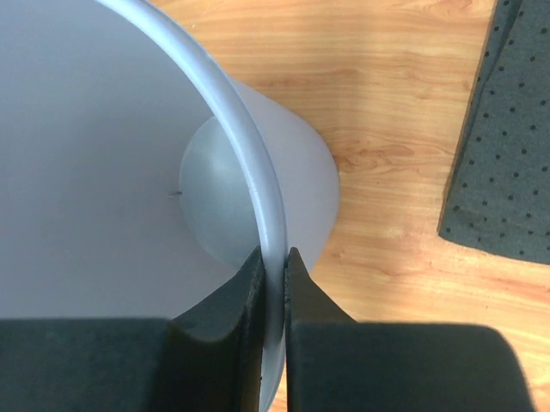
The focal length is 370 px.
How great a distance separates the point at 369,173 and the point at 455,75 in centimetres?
12.1

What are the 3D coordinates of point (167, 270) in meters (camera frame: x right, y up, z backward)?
(-0.077, -0.046, -0.268)

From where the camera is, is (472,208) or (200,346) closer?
(200,346)

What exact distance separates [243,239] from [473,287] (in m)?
0.241

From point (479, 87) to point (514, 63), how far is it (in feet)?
0.106

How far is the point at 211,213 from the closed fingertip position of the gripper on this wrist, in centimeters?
16.4

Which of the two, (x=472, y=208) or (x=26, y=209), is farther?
(x=472, y=208)

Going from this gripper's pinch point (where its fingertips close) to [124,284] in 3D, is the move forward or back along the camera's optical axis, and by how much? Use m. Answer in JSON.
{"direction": "forward", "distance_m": 0.098}

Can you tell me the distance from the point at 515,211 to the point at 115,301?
327 millimetres

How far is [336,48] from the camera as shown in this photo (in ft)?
1.212

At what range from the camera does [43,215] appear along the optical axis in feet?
0.747

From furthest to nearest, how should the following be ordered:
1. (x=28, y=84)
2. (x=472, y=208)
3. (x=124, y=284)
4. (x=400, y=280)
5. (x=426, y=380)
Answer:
1. (x=400, y=280)
2. (x=472, y=208)
3. (x=124, y=284)
4. (x=28, y=84)
5. (x=426, y=380)

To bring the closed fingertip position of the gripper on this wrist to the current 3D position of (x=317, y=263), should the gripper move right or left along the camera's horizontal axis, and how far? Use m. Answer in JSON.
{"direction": "right", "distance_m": 0.046}

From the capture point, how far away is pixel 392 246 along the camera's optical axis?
0.381 metres

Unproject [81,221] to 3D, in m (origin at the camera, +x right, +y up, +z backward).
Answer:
(-0.125, -0.010, -0.243)

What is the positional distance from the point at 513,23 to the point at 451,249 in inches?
8.21

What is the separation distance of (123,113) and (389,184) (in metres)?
0.255

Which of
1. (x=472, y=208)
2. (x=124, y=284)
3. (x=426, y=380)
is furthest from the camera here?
(x=472, y=208)

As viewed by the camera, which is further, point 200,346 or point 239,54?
point 239,54

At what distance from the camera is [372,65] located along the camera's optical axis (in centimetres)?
36.1

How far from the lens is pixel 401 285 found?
1.260 ft

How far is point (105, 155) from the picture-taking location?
24.9 centimetres

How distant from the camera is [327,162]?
35.2 centimetres

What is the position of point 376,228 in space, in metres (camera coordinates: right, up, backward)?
(0.107, -0.024, -0.384)

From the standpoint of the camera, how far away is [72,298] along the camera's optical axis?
229 mm

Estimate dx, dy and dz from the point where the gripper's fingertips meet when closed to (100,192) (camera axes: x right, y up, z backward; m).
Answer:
(-0.118, 0.028, -0.103)

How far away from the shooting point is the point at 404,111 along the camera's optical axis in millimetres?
358
